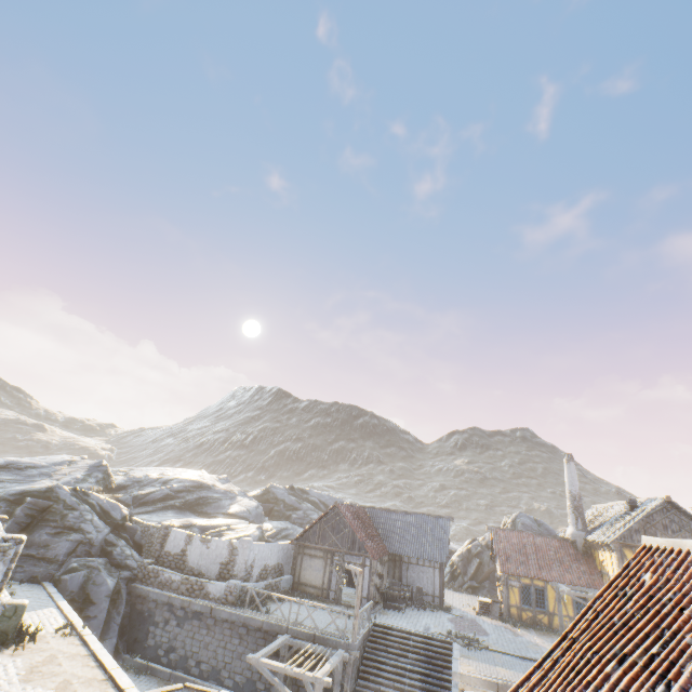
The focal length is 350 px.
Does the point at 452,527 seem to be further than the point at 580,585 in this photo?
Yes

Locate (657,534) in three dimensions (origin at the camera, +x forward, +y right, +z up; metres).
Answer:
(21.36, 19.26, -11.65)

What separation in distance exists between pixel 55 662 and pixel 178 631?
8.98m

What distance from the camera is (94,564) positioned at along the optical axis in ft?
63.8

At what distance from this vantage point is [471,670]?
1530cm

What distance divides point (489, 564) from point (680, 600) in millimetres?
33069

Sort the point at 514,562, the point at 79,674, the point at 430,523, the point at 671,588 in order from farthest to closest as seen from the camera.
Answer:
1. the point at 430,523
2. the point at 514,562
3. the point at 79,674
4. the point at 671,588

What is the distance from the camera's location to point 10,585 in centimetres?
1712

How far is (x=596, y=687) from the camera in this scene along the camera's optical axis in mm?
5094

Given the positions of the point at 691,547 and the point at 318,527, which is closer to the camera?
the point at 691,547

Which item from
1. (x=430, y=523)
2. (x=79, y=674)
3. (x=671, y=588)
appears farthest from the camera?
(x=430, y=523)

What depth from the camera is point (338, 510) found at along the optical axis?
24641 mm

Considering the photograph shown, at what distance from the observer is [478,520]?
245ft

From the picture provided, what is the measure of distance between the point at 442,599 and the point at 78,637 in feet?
73.4

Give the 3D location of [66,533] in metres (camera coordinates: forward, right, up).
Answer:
(20.16, -16.28, -10.93)

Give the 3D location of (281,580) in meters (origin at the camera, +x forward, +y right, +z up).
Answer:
(22.75, -4.23, -15.39)

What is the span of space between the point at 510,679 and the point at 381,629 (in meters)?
6.92

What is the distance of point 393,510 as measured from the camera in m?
30.1

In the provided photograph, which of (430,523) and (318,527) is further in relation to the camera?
(430,523)

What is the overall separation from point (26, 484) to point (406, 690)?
27.4 meters

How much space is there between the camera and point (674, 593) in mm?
5492

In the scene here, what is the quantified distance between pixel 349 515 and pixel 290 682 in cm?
965

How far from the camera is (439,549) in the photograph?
26438 millimetres
